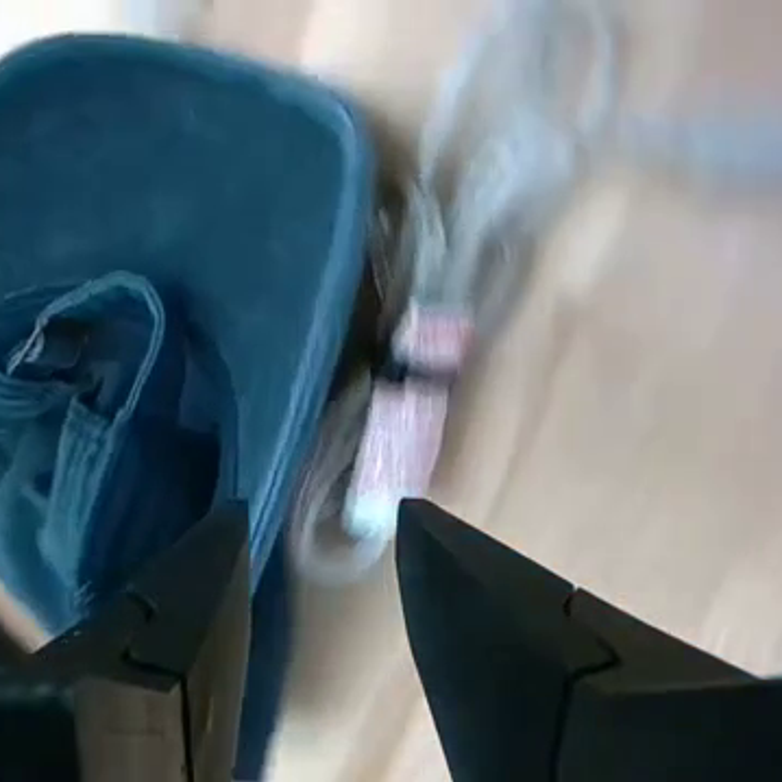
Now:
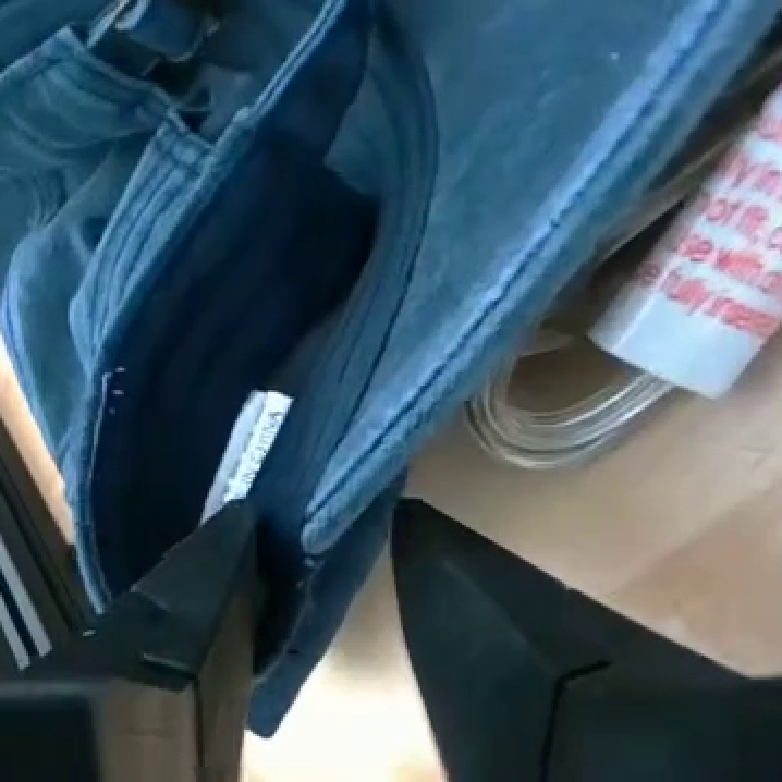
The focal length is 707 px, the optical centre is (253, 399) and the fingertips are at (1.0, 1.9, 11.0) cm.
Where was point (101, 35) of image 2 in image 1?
[15, 367]
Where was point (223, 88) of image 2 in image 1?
[101, 370]
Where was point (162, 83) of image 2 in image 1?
[61, 378]
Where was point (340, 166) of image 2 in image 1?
[187, 421]
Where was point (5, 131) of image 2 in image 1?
out of view
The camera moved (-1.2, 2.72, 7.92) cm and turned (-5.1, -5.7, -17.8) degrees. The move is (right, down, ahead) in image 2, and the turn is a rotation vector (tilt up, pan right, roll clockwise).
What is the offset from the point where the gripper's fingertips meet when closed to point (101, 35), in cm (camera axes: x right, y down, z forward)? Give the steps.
Same point in image 1: (15, 367)
Lens distortion: small
Without the rotation = (15, 367) rotated by (5.1, 5.7, 17.8) degrees = (118, 246)
Parallax in y = 246 − 35 = 211 px
Pixels from centre = 246 − 399 = -153 px
Depth = (focal length × move down − pixels from centre × move ahead) / parallax = (707 × 2.72 − (-153) × 7.92) / 211 = (1923.04 − (-1211.76)) / 211 = 3134.8 / 211 = 14.9 cm
Right of the camera = (x − centre x) × depth / focal length = (101 − 253) × 14.9 / 707 = -3.2 cm
Down from the camera = (y − centre y) × depth / focal length = (35 − 399) × 14.9 / 707 = -7.7 cm
Offset = (right, down, depth) − fingertips = (-3.2, -7.7, 14.9) − (1.0, 1.9, 11.0) = (-4.2, -9.6, 3.9) cm
Between the fingers? no
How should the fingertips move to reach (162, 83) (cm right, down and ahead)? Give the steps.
Same point in image 1: (61, 378)
Lens distortion: small
Without the rotation = (61, 378) rotated by (5.1, 5.7, 17.8) degrees = (157, 270)
Parallax in y = 270 − 83 = 187 px
Pixels from centre = 270 − 399 = -129 px
Depth = (focal length × move down − pixels from centre × move ahead) / parallax = (707 × 2.72 − (-129) × 7.92) / 187 = (1923.04 − (-1021.68)) / 187 = 2944.72 / 187 = 15.7 cm
Right of the camera = (x − centre x) × depth / focal length = (162 − 253) × 15.7 / 707 = -2.0 cm
Down from the camera = (y − centre y) × depth / focal length = (83 − 399) × 15.7 / 707 = -7.0 cm
Offset = (right, down, depth) − fingertips = (-2.0, -7.0, 15.7) − (1.0, 1.9, 11.0) = (-3.0, -8.9, 4.7) cm
Between the fingers? no
